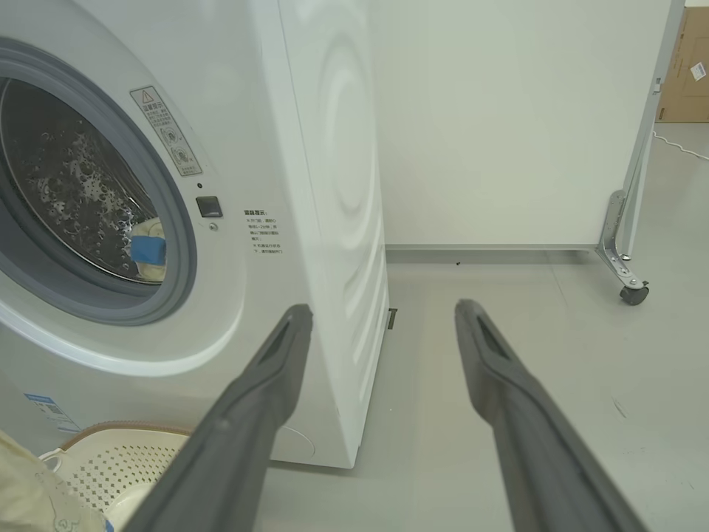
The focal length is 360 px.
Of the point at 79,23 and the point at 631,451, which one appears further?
the point at 631,451

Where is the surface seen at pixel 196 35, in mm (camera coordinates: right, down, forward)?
(-119, -174, 278)

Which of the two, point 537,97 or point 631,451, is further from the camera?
point 537,97

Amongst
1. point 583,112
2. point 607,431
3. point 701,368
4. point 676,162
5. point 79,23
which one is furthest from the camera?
point 676,162

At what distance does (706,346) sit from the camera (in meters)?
0.703

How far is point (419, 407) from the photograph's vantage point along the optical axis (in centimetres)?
69.2

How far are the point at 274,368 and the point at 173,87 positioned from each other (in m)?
0.306

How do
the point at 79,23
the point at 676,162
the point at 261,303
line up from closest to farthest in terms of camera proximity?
the point at 79,23 < the point at 261,303 < the point at 676,162

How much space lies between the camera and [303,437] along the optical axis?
21.52 inches

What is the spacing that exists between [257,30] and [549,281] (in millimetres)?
957

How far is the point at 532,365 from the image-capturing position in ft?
2.424

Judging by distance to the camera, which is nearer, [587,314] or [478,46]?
[478,46]

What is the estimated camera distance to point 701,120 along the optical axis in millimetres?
1936

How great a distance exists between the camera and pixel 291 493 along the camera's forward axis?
1.933 ft

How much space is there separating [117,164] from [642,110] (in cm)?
105.0

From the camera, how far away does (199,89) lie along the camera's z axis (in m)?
0.300

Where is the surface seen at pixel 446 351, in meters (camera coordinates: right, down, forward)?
(0.207, 0.192, 0.803)

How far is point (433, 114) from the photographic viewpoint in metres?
0.844

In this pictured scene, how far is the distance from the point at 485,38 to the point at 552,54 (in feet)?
0.484

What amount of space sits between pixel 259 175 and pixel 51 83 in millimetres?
208

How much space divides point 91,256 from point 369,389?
517 mm

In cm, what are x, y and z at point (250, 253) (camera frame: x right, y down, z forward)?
(-10.4, -1.3, 37.7)

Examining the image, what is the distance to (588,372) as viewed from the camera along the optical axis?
2.308ft
